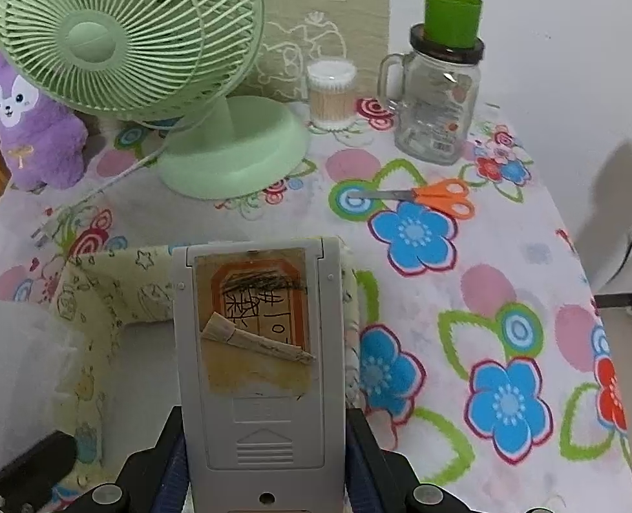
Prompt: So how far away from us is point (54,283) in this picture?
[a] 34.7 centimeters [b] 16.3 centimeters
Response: a

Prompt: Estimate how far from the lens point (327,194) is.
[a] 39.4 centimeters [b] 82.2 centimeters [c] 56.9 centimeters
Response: a

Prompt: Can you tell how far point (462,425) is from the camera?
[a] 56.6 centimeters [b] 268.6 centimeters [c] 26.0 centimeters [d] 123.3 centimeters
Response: c

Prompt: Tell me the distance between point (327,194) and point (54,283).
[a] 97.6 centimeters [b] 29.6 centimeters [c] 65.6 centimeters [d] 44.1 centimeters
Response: b

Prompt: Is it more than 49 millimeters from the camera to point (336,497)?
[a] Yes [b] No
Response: a

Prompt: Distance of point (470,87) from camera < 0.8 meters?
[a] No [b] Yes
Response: b

